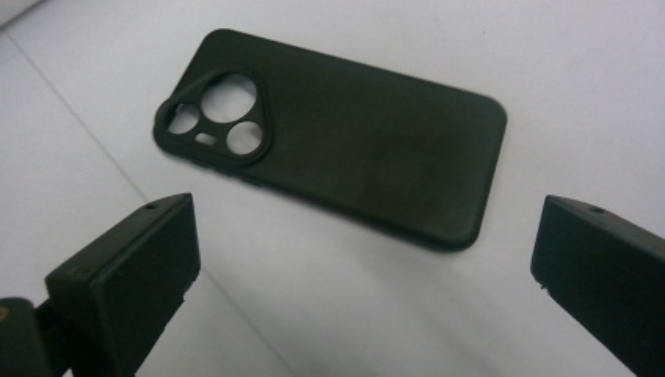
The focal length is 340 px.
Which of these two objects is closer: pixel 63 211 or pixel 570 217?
pixel 570 217

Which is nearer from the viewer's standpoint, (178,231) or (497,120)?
(178,231)

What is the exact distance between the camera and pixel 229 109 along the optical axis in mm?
184

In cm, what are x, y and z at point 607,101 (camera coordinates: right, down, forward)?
(13.6, -4.3, 16.7)

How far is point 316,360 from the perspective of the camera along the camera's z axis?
0.142 meters

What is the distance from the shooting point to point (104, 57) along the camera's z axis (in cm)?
20.2

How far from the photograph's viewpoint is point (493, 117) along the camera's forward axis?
161mm

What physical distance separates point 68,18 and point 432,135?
23.5 centimetres

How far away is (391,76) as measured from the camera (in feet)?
0.565

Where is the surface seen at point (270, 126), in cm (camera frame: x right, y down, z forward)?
(-3.0, -3.0, 16.7)

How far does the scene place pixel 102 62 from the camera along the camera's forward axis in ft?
0.660

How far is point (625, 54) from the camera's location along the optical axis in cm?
17.4

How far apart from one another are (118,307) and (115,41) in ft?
0.669

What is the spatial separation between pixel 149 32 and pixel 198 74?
5.6cm

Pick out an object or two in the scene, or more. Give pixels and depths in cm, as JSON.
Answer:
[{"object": "case", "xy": [337, 134], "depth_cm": 16.4}]

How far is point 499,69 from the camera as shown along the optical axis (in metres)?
0.177

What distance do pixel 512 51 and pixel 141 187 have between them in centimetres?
20.6

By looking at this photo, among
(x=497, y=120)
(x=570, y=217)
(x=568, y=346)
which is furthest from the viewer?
(x=497, y=120)
